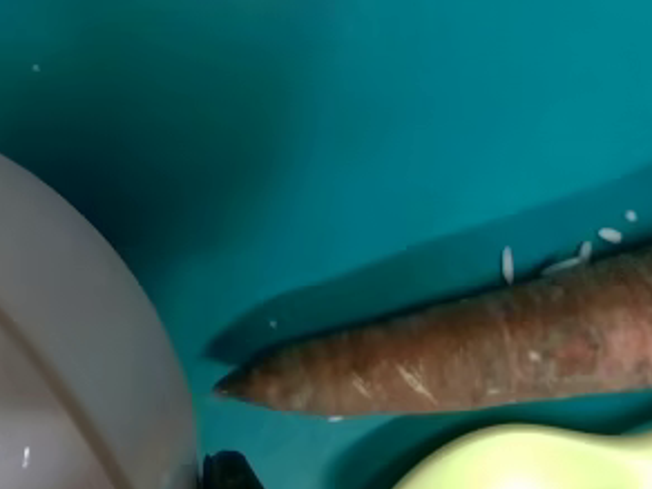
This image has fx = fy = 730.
camera-to-surface at (637, 204) distance ... 5.6 inches.
the surface at (467, 72) camera depth ... 5.2 inches.
camera-to-surface at (414, 21) distance ... 5.0 inches.
the surface at (74, 12) depth estimate ... 4.6 inches.
